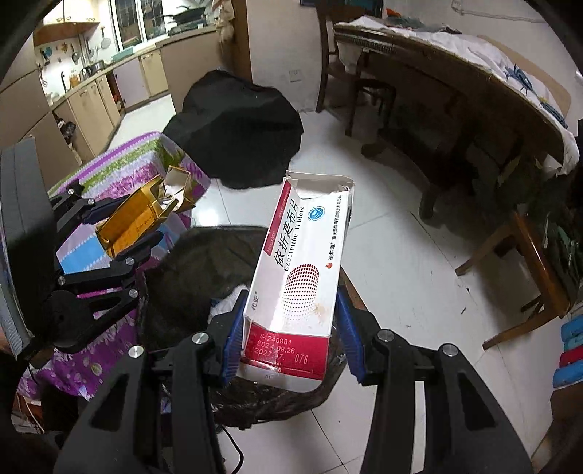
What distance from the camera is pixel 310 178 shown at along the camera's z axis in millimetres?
149

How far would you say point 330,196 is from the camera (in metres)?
0.143

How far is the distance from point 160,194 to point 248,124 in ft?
3.276

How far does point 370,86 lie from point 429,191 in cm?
75.7

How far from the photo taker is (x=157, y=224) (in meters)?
0.167

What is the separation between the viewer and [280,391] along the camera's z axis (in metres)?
0.166

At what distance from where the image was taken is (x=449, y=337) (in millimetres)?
607

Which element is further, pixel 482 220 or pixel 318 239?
pixel 482 220

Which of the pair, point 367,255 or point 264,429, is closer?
point 264,429

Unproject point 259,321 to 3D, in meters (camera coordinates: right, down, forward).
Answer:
(-0.017, 0.040, 0.105)

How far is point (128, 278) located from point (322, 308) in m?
0.136

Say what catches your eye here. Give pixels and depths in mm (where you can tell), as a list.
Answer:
- long wooden table [474,80]
- bin [204,263]: 299 mm

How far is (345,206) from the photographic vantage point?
134 millimetres

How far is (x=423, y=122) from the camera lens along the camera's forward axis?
847 mm

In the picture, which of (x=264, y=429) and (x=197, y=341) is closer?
(x=197, y=341)

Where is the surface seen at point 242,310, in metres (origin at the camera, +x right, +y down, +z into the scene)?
(-0.024, 0.033, 0.100)

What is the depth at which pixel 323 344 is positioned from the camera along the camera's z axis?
0.315 feet

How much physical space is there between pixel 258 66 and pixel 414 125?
100.1cm
